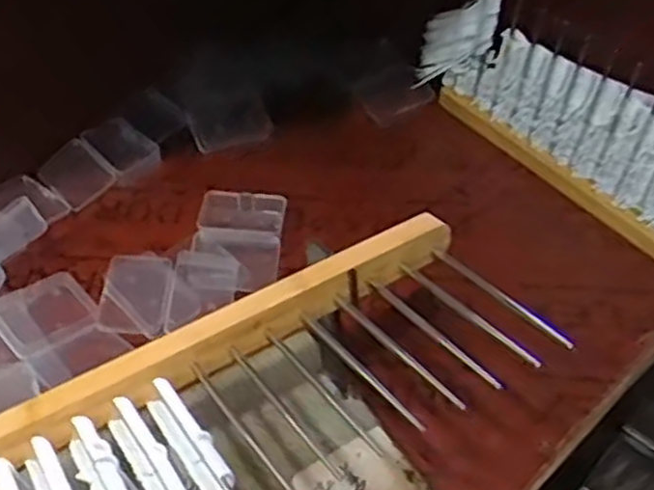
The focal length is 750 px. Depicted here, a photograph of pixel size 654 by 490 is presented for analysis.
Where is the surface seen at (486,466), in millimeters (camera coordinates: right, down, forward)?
(125, 177, 594)

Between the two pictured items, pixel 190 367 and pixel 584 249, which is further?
pixel 584 249

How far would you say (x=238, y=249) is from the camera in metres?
0.739

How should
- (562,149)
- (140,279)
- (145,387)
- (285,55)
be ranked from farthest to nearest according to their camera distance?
(285,55), (562,149), (140,279), (145,387)

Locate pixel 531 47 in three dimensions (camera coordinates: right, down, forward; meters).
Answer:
(0.195, -0.187, 0.791)

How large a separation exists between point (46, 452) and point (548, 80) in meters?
0.592

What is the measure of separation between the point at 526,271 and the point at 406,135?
0.235 m

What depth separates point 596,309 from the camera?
69.2 cm

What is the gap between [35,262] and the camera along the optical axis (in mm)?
734

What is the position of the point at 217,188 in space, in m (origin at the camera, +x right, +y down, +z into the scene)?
(-0.118, -0.057, 0.800)

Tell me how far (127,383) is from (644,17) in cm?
62.3

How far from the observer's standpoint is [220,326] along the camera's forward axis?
491mm

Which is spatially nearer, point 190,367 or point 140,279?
point 190,367

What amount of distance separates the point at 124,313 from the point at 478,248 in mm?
338

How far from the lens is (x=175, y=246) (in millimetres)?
719

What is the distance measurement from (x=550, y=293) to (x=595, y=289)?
0.039 m

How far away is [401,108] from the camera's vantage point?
88.9 centimetres

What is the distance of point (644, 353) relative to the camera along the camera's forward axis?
0.667 metres

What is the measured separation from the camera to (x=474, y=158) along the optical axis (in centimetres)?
83.9

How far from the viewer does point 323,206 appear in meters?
0.787

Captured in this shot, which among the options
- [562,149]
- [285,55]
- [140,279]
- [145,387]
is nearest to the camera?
[145,387]

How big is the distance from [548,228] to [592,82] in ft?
0.454

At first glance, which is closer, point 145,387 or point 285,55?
point 145,387
